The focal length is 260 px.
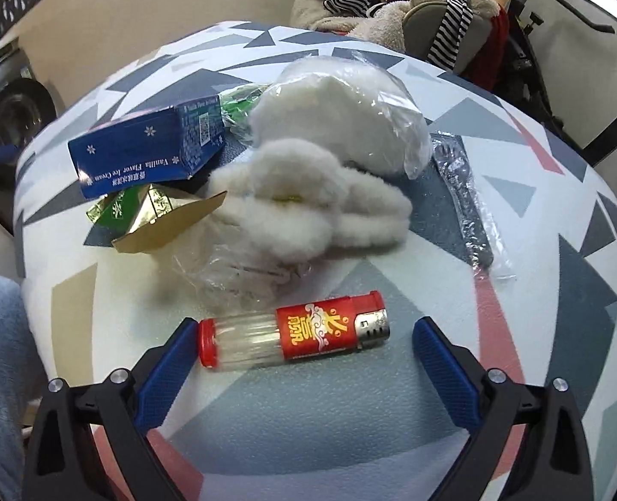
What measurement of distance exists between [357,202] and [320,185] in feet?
0.115

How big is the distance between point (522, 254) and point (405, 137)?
11.6 cm

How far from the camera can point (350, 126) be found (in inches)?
4.46

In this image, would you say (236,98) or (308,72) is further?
(236,98)

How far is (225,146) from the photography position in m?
0.182

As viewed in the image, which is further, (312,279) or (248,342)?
(312,279)

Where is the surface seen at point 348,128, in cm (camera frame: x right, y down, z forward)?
(1.9, -5.7, 11.4)

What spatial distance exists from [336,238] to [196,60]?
39.3cm

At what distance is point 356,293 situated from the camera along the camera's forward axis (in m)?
0.125

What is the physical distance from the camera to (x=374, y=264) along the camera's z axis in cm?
13.3

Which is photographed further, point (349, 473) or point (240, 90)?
point (240, 90)

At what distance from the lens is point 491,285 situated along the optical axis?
12.5 centimetres

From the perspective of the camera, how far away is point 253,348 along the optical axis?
0.351ft

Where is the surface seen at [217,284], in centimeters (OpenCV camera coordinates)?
(-3.8, 1.4, 10.6)

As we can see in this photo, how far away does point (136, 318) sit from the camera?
4.56 inches

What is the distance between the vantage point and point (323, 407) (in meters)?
0.098

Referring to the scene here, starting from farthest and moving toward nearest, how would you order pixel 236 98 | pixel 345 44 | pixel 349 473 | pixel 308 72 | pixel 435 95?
pixel 345 44 → pixel 435 95 → pixel 236 98 → pixel 308 72 → pixel 349 473

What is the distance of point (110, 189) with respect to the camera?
11.6 cm

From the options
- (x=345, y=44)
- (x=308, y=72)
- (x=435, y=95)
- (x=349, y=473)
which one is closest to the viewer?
(x=349, y=473)

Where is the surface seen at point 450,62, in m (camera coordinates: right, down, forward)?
(0.338, -0.447, 0.439)

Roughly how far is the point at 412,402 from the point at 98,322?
0.171 meters

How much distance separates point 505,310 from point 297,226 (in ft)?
0.413

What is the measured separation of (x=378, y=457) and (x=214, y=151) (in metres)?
0.192
